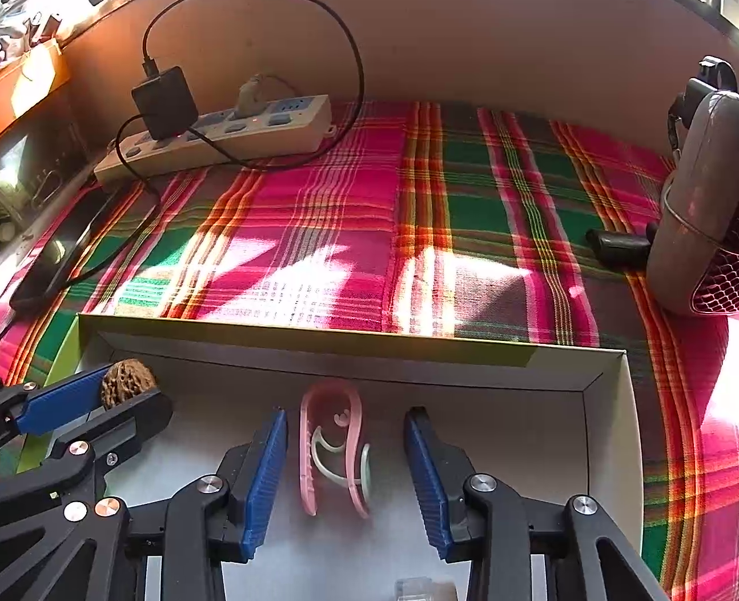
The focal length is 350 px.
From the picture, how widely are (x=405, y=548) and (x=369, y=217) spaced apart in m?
0.172

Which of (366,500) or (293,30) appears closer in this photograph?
(366,500)

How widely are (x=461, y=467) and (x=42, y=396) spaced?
0.510ft

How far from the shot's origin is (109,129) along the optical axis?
0.368 metres

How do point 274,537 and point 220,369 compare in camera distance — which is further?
point 220,369

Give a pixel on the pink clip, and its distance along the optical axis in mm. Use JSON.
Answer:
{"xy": [330, 448], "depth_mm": 112}

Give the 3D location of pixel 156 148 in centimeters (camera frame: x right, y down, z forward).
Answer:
(-19.8, -15.0, 26.8)

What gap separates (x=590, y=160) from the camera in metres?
0.251

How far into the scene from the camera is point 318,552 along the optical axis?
10.1 centimetres

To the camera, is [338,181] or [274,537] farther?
[338,181]

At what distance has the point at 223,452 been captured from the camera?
0.407ft

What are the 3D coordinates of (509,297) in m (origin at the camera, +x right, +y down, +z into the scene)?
(0.068, -0.002, 0.162)

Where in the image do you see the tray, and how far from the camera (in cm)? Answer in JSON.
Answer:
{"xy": [345, 345], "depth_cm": 12.0}

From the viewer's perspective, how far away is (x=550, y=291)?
0.163 metres

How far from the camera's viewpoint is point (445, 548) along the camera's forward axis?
62mm

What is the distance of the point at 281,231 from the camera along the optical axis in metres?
0.202

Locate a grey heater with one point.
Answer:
(727, 243)

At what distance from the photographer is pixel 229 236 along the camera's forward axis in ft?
0.670

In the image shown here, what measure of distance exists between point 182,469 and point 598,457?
0.169 metres

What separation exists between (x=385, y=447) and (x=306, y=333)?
52mm
